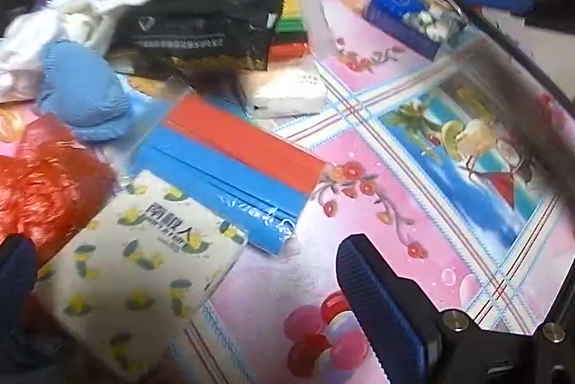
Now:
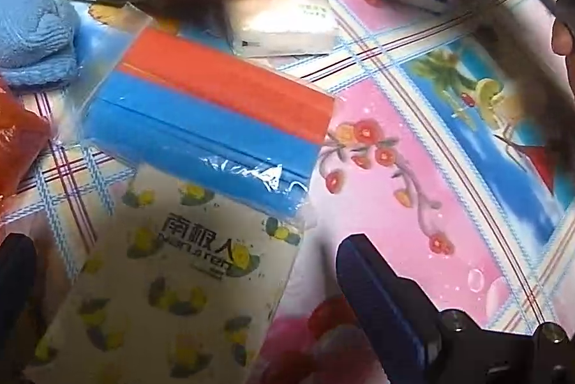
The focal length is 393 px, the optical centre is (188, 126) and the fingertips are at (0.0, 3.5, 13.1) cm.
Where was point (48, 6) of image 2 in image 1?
[112, 79]
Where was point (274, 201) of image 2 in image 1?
[270, 233]
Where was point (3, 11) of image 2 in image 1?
[79, 81]
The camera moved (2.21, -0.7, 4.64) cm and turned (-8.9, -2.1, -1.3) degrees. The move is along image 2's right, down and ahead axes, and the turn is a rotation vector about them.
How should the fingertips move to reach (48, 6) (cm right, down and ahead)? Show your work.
Same point in image 1: (112, 79)
Lens distortion: too large to triangulate
Estimated depth ≈ 13.2 cm
Right of the camera ≈ -5.1 cm
Down from the camera ≈ -4.3 cm
Offset = (right, down, depth) - fingertips = (-5.1, -4.3, 13.2) - (0.0, 3.5, 13.1) = (-5.1, -7.8, 0.1) cm
Between the fingers? no
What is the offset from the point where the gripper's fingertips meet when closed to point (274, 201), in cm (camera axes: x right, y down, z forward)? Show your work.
Same point in image 1: (270, 233)
Lens distortion: too large to triangulate
Estimated depth ≈ 12.3 cm
Right of the camera = (x - centre x) · depth / focal length = (274 - 188) · 12.3 / 393 = 2.7 cm
Down from the camera = (y - centre y) · depth / focal length = (201 - 126) · 12.3 / 393 = 2.3 cm
Offset = (right, down, depth) - fingertips = (2.7, 2.3, 12.3) - (0.0, 3.5, 13.1) = (2.7, -1.2, -0.8) cm
Between the fingers? maybe
